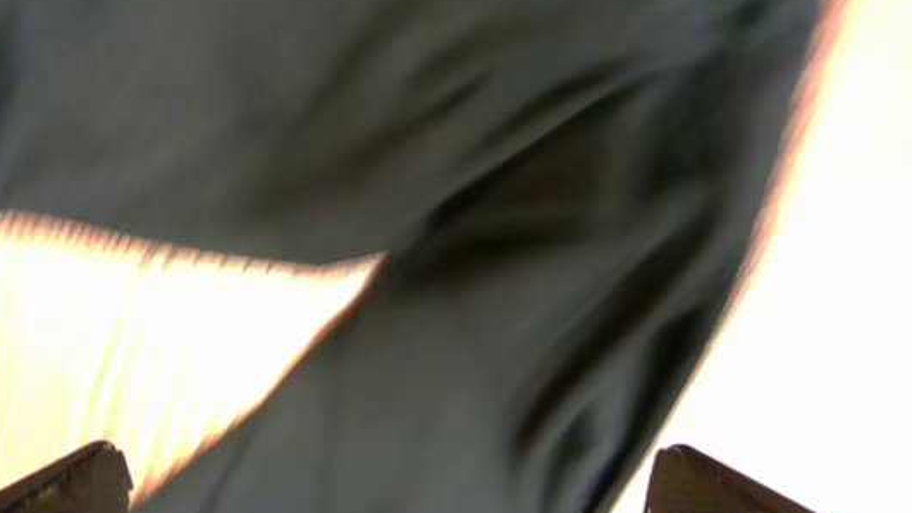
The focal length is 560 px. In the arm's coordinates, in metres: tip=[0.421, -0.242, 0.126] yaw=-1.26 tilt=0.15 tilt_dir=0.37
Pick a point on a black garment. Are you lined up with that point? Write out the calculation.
Black garment: at (501, 121)
Going straight down, the gripper lands at: (392, 265)
Gap right in the image: about 0.040 m
Gap up in the image: about 0.055 m
Image right, in the arm's axes = (cos(yaw), sin(yaw)) = (cos(-1.26), sin(-1.26)) = (0.306, -0.952)
Image up, in the arm's axes = (-sin(yaw), cos(yaw)) = (0.952, 0.306)
Move = gap right * image right + gap up * image up = 0.040 * (0.306, -0.952) + 0.055 * (0.952, 0.306) = (0.065, -0.021) m
Goal = tip + move = (0.421, -0.242) + (0.065, -0.021) = (0.486, -0.263) m
Distance to move = sqrt(0.065^2 + (-0.021)^2) = 0.068 m
Lined up (within 0.02 m)? 0.068 >= 0.02, so no
